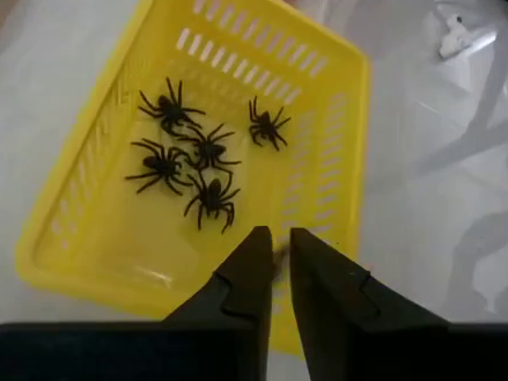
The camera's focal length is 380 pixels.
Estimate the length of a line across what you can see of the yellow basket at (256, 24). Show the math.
Physical size ≈ 11.3 cm
Edge pixels: (86, 104), (358, 237)
Size in pixels = √((358 − 86)² + (237 − 104)²) = 303 px
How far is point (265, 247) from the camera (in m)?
0.090
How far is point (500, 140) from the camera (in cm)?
34.0
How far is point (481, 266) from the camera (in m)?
0.268
